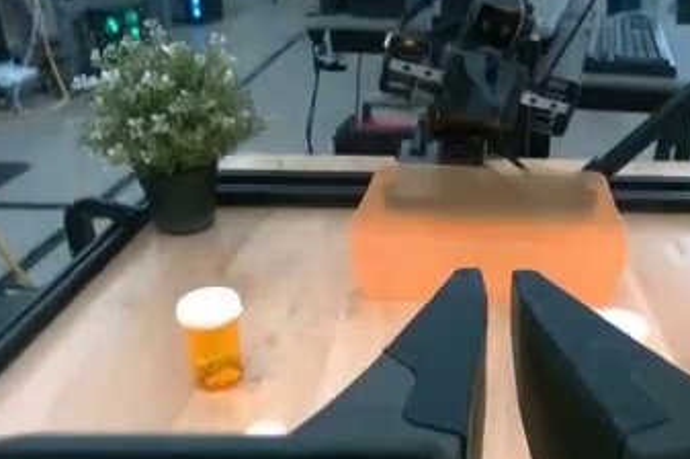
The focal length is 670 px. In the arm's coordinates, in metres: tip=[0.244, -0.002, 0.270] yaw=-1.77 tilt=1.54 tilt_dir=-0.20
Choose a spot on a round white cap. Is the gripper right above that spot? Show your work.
Round white cap: at (209, 306)
Where the gripper would land: below the picture
Gap right in the picture ≈ -0.180 m
Gap up in the picture ≈ 0.326 m
Picture right, in the arm's axes = (cos(yaw), sin(yaw)) = (cos(-1.77), sin(-1.77)) = (-0.198, -0.980)
Picture up, in the arm's axes = (-sin(yaw), cos(yaw)) = (0.980, -0.198)
Move = gap right × picture right + gap up × picture up = -0.180 × (-0.198, -0.980) + 0.326 × (0.980, -0.198) = (0.355, 0.112) m
Goal = tip + move = (0.244, -0.002) + (0.355, 0.112) = (0.599, 0.110) m
Length of the move = √(0.355² + 0.112²) = 0.372 m
Lined up (within 0.02 m)? 0.372 ≥ 0.02, so no
